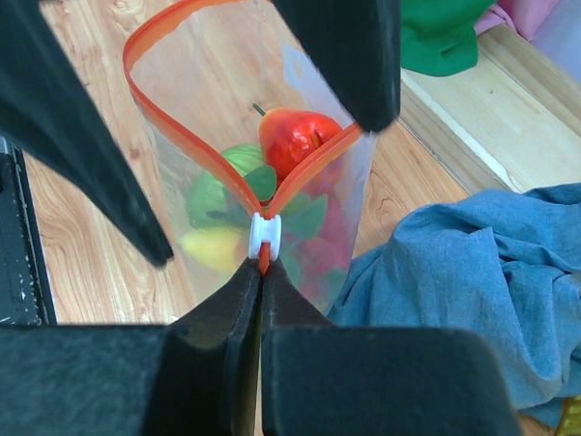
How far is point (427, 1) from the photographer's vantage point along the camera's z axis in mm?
529

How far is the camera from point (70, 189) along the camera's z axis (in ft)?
1.319

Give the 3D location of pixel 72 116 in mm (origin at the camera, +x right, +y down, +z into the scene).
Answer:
(-37, -17, 63)

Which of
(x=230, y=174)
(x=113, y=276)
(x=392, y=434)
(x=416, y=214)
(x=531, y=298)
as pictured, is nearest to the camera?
(x=392, y=434)

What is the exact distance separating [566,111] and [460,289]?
17.40 inches

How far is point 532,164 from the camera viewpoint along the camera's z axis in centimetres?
50.9

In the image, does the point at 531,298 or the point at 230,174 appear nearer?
the point at 230,174

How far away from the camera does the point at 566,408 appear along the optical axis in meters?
0.354

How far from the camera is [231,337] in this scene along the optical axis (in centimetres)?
6.9

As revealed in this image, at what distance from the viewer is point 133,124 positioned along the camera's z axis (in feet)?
1.492

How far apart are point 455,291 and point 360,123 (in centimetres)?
20.2

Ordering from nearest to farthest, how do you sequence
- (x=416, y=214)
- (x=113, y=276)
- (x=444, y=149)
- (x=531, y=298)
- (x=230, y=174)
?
(x=230, y=174), (x=531, y=298), (x=416, y=214), (x=113, y=276), (x=444, y=149)

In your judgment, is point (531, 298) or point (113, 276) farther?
point (113, 276)

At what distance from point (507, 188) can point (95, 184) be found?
1.487ft

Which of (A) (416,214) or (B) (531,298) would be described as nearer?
(B) (531,298)

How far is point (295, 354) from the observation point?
0.105 ft

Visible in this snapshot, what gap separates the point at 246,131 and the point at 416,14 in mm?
313

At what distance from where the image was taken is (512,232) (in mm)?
331

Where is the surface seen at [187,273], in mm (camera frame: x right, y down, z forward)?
(-105, 56, 378)

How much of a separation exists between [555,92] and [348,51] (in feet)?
1.943

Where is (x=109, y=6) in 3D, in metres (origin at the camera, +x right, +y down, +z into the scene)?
(-0.271, -0.318, 0.547)

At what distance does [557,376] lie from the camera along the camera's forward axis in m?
0.247

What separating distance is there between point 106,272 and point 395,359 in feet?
1.278
